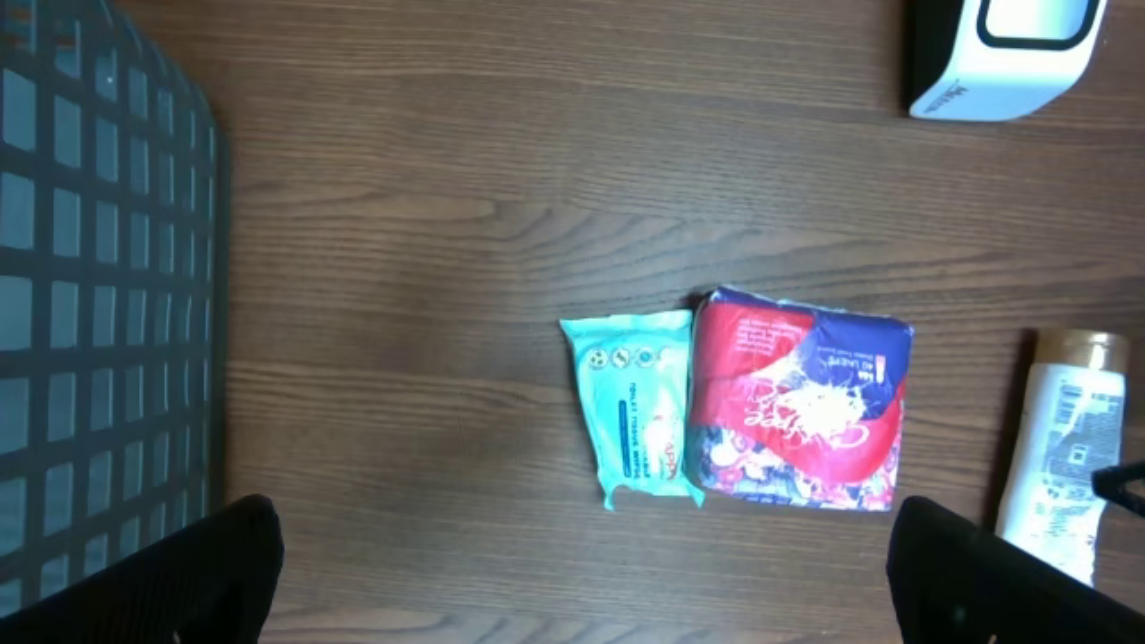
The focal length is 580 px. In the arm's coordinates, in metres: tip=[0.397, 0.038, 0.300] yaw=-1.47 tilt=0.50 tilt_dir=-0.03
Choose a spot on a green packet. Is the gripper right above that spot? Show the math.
Green packet: at (630, 347)
Where the gripper would land: (544, 389)
Error right in the picture ≈ 0.055 m
Error up in the picture ≈ 0.030 m
Picture right, in the arm's axes = (cos(yaw), sin(yaw)) = (cos(-1.47), sin(-1.47)) = (0.101, -0.995)
Picture up, in the arm's axes = (-sin(yaw), cos(yaw)) = (0.995, 0.101)
Move = error right * picture right + error up * picture up = 0.055 * (0.101, -0.995) + 0.030 * (0.995, 0.101) = (0.035, -0.052) m
Goal = tip + move = (0.397, 0.038) + (0.035, -0.052) = (0.432, -0.014) m
Distance to move = sqrt(0.035^2 + (-0.052)^2) = 0.063 m
Lined up (within 0.02 m)? 0.063 >= 0.02, so no
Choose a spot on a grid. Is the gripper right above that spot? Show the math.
Grid: at (113, 179)
Where the gripper would land: (544, 389)
Error right in the picture ≈ -0.196 m
Error up in the picture ≈ 0.103 m
Picture right, in the arm's axes = (cos(yaw), sin(yaw)) = (cos(-1.47), sin(-1.47)) = (0.101, -0.995)
Picture up, in the arm's axes = (-sin(yaw), cos(yaw)) = (0.995, 0.101)
Move = error right * picture right + error up * picture up = -0.196 * (0.101, -0.995) + 0.103 * (0.995, 0.101) = (0.083, 0.205) m
Goal = tip + move = (0.397, 0.038) + (0.083, 0.205) = (0.480, 0.243) m
Distance to move = sqrt(0.083^2 + 0.205^2) = 0.221 m
Lined up (within 0.02 m)? 0.221 >= 0.02, so no
